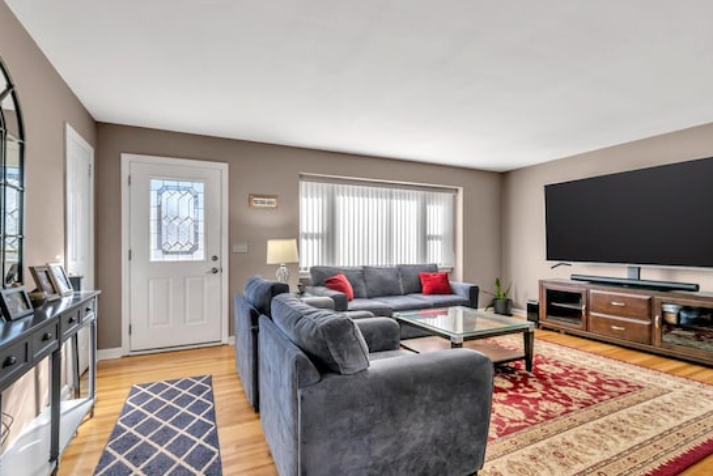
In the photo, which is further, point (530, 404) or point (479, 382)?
point (530, 404)

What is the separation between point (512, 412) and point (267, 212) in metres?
3.20

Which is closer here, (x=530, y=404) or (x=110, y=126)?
(x=530, y=404)

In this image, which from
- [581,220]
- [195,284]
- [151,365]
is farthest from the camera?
[581,220]

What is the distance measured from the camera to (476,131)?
13.1ft

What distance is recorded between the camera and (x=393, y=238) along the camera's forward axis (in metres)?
5.30

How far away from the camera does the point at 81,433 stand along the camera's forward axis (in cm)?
200

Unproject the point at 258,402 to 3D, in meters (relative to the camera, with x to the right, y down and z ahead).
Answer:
(-0.68, 1.13, 2.32)

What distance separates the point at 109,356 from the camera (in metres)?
3.39

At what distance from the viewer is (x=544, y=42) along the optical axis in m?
2.30

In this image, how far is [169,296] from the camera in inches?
144

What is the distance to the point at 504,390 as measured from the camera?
9.00ft

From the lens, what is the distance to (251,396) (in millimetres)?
2319

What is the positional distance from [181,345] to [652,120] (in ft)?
17.7

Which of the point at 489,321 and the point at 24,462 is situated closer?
the point at 24,462

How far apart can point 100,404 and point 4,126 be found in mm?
1894

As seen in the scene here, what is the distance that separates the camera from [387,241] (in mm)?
5247

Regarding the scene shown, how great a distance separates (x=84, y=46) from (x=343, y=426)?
271 cm

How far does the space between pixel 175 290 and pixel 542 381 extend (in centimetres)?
363

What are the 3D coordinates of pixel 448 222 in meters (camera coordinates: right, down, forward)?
(1.46, -0.24, 5.76)

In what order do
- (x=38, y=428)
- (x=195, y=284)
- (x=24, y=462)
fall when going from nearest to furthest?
(x=24, y=462) < (x=38, y=428) < (x=195, y=284)

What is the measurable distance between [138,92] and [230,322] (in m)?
2.47

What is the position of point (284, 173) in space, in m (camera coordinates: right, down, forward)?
(-0.91, -0.80, 4.36)
